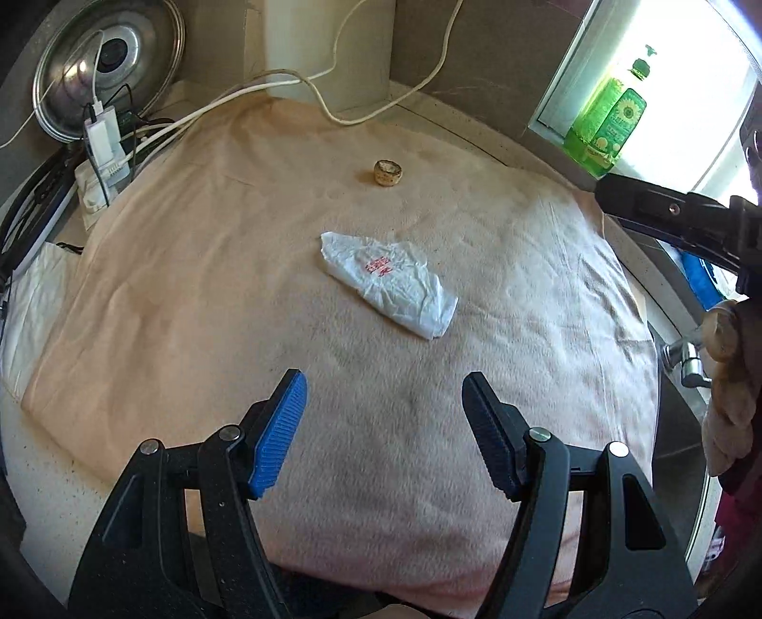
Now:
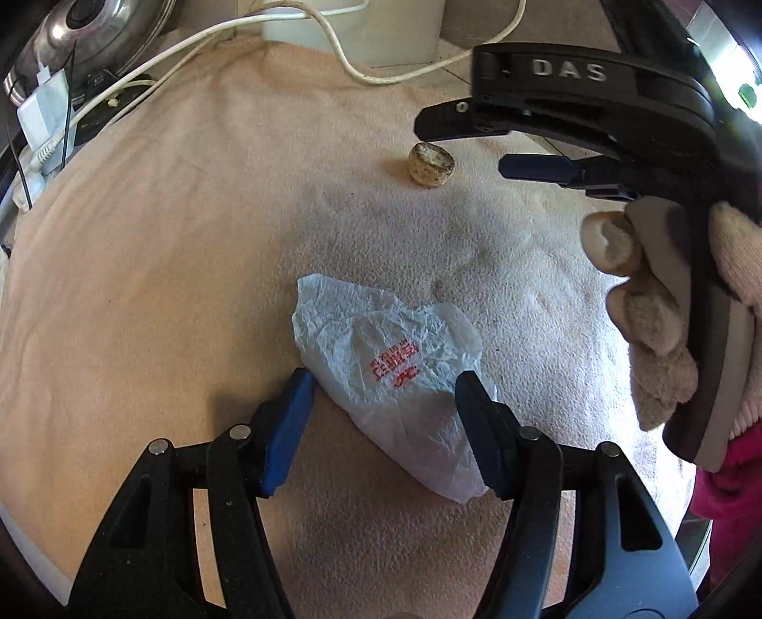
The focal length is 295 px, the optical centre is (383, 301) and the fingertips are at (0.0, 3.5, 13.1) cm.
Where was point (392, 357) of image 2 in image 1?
[377, 263]
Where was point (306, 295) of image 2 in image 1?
[326, 241]
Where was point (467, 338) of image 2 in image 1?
[418, 257]
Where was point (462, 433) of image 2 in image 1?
[421, 296]
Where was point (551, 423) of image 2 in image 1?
[480, 298]
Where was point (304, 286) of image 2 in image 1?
[324, 237]
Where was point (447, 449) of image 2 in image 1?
[413, 303]
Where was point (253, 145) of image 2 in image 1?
[276, 168]
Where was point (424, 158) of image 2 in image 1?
[383, 169]
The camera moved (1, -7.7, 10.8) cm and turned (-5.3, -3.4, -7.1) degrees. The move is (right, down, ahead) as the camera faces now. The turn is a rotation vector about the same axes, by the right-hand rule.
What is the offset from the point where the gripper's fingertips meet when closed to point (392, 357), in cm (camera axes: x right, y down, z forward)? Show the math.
In image 1: (377, 263)
Lens distortion: small
Corrected for the turn = (377, 263) rotated by (5.3, 3.4, 7.1) degrees = (401, 235)
Parallax in y = 235 - 357 = -122 px
Pixels from centre = 235 - 301 = -66 px
Depth = (focal length × move down - pixels from centre × move ahead) / parallax = (295 × (-7.7) - (-66) × 10.8) / (-122) = (-2271.5 - (-712.8)) / (-122) = -1558.7 / (-122) = 12.8 cm
Right of the camera = (x - centre x) × depth / focal length = (392 - 383) × 12.8 / 295 = 0.4 cm
Down from the camera = (y - centre y) × depth / focal length = (357 - 301) × 12.8 / 295 = 2.4 cm
From the fingertips = (right, down, depth) - fingertips = (0.4, 2.4, 12.8) - (0.0, 3.5, 13.1) = (0.4, -1.1, -0.3) cm
Would closing now pinch that exact spot? maybe
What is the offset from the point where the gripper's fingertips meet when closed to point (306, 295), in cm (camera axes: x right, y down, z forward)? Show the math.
In image 1: (326, 241)
Lens distortion: small
Corrected for the turn = (326, 241) rotated by (5.3, 3.4, 7.1) degrees = (352, 207)
Parallax in y = 207 - 295 = -88 px
Pixels from centre = 207 - 301 = -94 px
Depth = (focal length × move down - pixels from centre × move ahead) / parallax = (295 × (-7.7) - (-94) × 10.8) / (-88) = (-2271.5 - (-1015.2)) / (-88) = -1256.3 / (-88) = 14.3 cm
Right of the camera = (x - centre x) × depth / focal length = (306 - 383) × 14.3 / 295 = -3.7 cm
Down from the camera = (y - centre y) × depth / focal length = (295 - 301) × 14.3 / 295 = -0.3 cm
From the fingertips = (right, down, depth) - fingertips = (-3.7, -0.3, 14.3) - (0.0, 3.5, 13.1) = (-3.7, -3.8, 1.2) cm
Would closing now pinch that exact spot? no
